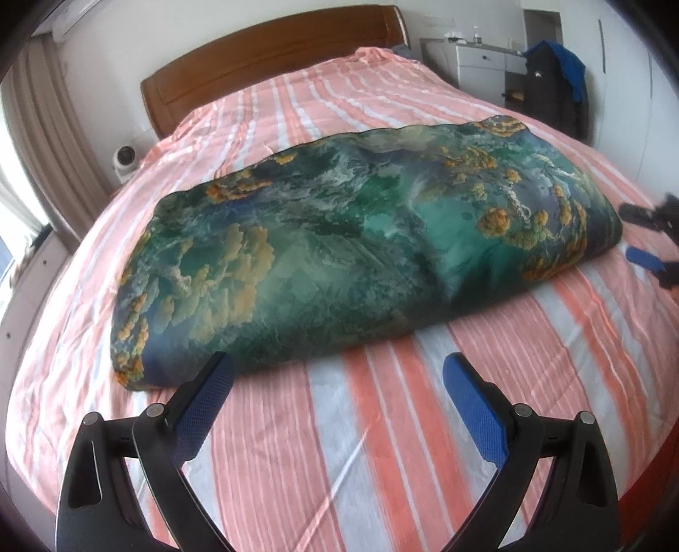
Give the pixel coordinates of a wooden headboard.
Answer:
(272, 55)

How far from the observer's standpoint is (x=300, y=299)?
159 mm

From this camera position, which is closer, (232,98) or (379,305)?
(379,305)

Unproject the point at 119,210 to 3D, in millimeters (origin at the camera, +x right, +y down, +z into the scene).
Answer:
(-699, -234, 605)

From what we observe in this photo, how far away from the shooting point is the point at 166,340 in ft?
0.531

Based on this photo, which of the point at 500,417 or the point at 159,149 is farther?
the point at 159,149

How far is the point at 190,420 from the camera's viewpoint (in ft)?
0.228

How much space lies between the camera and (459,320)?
0.683ft

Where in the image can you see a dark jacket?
(556, 85)

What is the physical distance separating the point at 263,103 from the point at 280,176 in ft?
3.742

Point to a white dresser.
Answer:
(484, 68)

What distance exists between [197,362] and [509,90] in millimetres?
2074

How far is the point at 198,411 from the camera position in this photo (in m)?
0.076

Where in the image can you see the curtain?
(47, 140)

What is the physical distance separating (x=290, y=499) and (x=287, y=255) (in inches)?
7.09

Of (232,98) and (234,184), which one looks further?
(232,98)

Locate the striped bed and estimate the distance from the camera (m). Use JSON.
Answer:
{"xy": [382, 446], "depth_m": 0.159}

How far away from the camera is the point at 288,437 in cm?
17.4

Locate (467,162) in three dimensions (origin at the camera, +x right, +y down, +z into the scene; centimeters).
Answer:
(12.7, -11.7, 21.3)

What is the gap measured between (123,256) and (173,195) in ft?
0.816

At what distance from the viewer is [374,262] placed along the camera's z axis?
0.166 meters

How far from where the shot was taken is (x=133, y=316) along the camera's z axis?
0.574 ft
